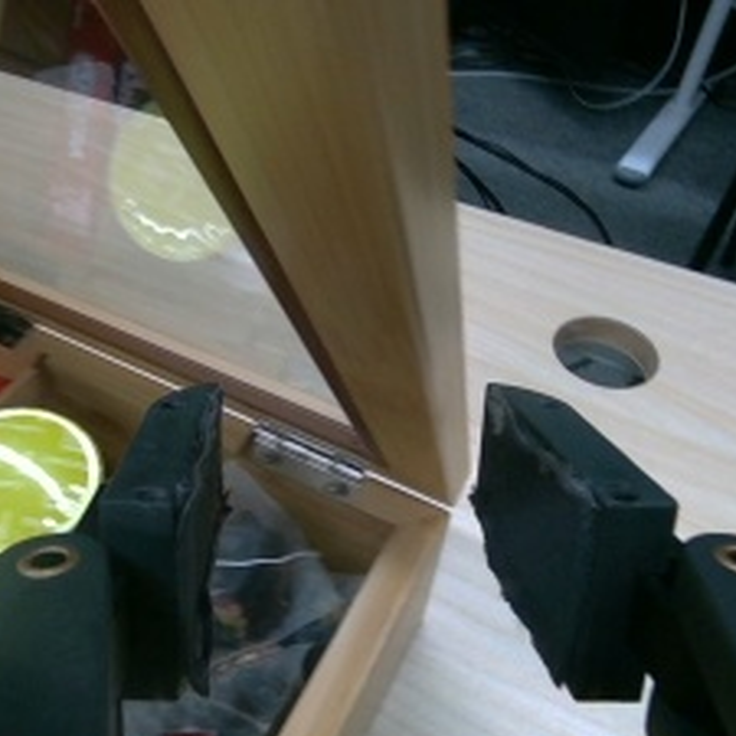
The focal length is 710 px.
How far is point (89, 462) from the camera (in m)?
0.227
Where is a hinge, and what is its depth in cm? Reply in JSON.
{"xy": [299, 459], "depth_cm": 21.9}
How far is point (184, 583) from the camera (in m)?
0.073
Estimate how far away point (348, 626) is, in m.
0.183
